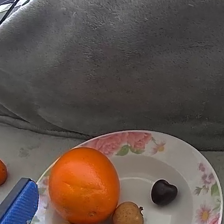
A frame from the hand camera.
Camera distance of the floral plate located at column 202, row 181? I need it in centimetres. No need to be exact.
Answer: It's roughly 20 centimetres from the lens.
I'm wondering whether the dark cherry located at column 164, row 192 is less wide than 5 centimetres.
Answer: yes
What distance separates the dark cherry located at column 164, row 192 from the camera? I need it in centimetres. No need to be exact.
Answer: 21 centimetres, roughly.
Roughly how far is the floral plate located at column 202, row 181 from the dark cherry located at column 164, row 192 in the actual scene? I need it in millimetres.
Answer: ~36 millimetres
